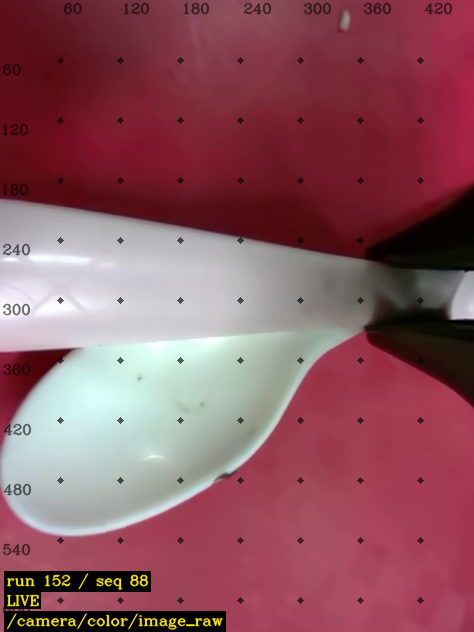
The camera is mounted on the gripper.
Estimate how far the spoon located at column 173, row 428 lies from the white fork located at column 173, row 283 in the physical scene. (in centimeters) About 2.6 centimeters.
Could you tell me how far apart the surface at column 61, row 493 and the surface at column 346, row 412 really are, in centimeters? About 6.9 centimeters.
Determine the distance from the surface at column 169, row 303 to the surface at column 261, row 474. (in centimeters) About 4.9 centimeters.
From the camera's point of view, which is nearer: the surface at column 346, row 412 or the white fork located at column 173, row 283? The white fork located at column 173, row 283.
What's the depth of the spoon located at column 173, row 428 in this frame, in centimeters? About 7.7 centimeters.
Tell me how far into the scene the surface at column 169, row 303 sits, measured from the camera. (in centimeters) About 7.0 centimeters.
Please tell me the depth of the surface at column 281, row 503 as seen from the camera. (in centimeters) About 9.9 centimeters.
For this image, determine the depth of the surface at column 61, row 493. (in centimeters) About 6.9 centimeters.
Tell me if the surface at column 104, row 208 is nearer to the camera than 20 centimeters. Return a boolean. True
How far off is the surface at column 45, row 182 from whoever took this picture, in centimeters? About 7.5 centimeters.
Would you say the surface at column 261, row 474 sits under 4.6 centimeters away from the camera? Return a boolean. False
